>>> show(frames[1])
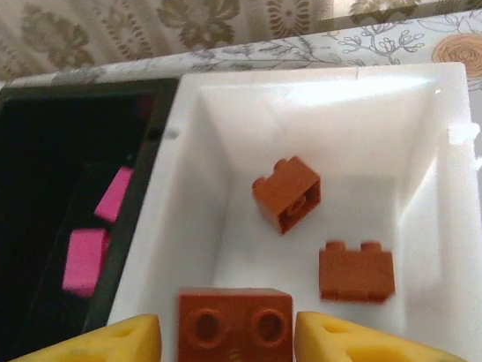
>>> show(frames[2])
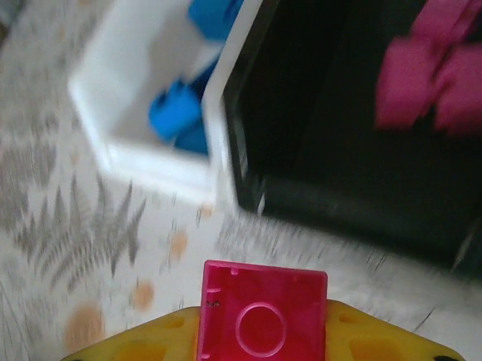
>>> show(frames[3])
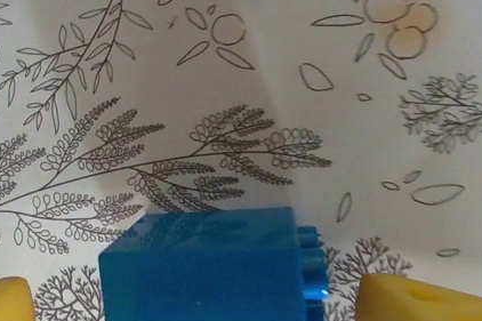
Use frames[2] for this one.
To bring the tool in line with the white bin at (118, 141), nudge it left.
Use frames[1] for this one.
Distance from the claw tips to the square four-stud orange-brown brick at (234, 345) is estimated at 0.009 m.
